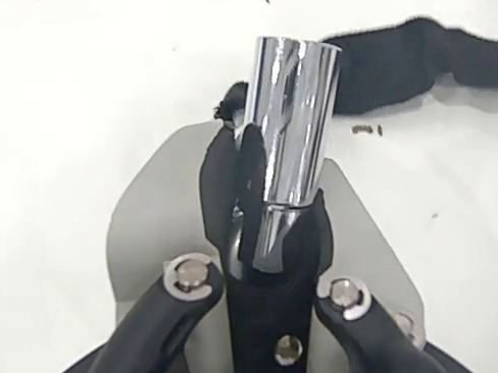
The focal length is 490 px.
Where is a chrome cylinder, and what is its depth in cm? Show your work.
Position in the image: (294, 76)
Edges: (262, 270), (300, 40)
Span in the image = √((300 − 262)² + (270 − 40)²) = 233 px
Real span ≈ 5.2 cm
Depth = focal length × real span / span in the image = 490 × 5.2 / 233 = 10.9 cm
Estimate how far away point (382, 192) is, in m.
0.18
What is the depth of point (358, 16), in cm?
21.0
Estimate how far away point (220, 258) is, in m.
0.10
